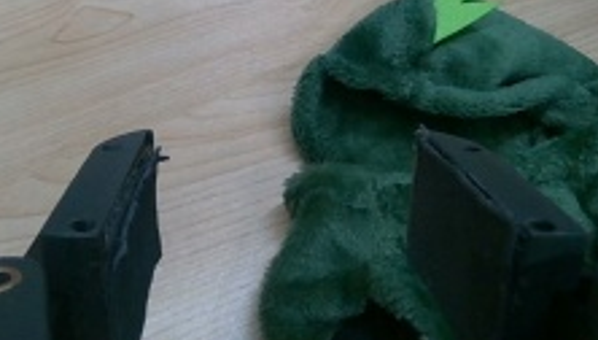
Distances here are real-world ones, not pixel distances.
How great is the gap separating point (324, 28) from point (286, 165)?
0.065 m

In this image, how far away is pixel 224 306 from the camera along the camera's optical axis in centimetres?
17.0

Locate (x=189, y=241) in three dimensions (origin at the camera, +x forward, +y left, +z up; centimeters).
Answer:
(17.7, 3.4, -2.2)

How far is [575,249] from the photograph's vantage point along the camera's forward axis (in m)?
0.071

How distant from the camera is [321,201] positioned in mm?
168

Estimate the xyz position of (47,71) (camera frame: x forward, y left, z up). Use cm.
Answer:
(19.6, 8.9, 3.5)

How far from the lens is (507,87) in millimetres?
204

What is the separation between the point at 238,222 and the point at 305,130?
0.038m

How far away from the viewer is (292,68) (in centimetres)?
21.7

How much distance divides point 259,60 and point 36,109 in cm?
8.2

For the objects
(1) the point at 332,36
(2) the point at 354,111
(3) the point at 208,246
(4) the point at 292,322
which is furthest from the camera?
(1) the point at 332,36

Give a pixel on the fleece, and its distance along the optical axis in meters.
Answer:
(596,130), 0.191 meters

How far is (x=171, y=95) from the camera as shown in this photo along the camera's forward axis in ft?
0.659

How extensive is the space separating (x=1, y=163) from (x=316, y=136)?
0.334 ft

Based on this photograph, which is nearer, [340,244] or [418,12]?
[340,244]

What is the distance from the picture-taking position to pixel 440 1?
0.216 metres

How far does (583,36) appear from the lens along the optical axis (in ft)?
0.832

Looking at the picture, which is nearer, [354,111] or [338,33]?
[354,111]
